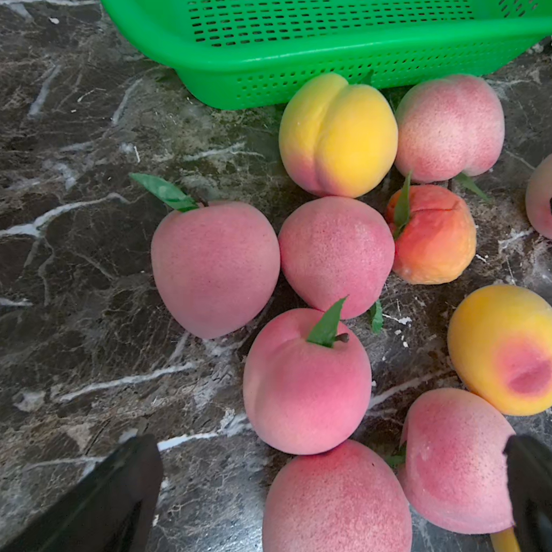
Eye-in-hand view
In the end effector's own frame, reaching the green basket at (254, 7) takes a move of 66 mm to the left, 121 mm up and 302 mm forward.
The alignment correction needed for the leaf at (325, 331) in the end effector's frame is 3 mm to the left and 44 mm down.
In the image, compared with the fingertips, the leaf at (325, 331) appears higher.
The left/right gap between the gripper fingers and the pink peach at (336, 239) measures 3 mm to the right.
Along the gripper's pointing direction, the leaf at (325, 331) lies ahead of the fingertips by 101 mm.
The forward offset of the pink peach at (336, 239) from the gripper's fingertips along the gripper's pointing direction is 132 mm.
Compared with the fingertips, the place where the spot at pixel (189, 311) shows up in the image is higher.
